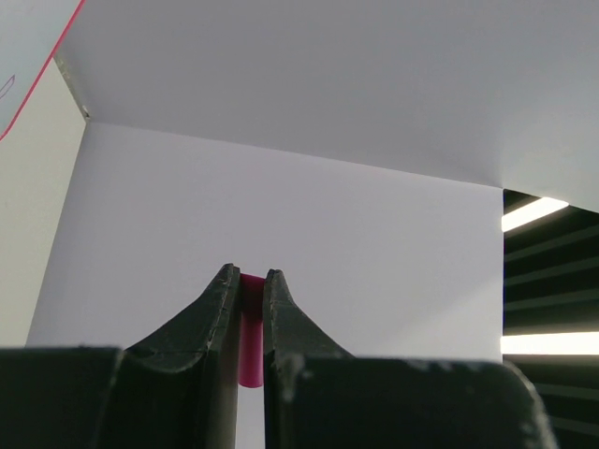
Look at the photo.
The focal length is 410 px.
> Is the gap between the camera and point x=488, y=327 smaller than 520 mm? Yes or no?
no
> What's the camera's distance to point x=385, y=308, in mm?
822 mm
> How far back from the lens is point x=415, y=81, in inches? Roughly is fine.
25 in
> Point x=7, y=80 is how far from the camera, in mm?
338 mm
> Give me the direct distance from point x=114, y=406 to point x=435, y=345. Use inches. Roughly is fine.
34 in
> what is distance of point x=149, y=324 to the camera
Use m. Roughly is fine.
0.72 m
